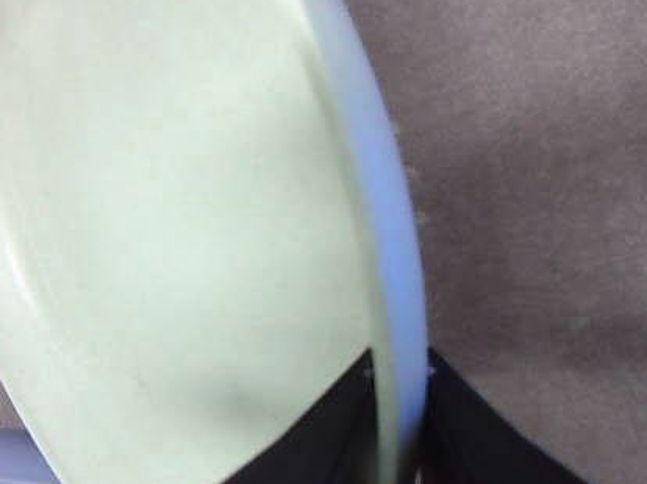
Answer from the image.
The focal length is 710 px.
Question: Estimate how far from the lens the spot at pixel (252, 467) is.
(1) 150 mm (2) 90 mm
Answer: (2)

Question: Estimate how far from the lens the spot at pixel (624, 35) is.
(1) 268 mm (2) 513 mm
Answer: (1)

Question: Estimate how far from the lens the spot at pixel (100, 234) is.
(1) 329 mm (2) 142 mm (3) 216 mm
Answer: (3)

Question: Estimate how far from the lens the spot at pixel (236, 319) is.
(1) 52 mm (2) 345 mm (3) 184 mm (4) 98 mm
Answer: (3)

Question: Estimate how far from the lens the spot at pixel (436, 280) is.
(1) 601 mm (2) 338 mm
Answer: (2)

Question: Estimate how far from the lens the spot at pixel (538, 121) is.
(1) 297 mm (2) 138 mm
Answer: (1)

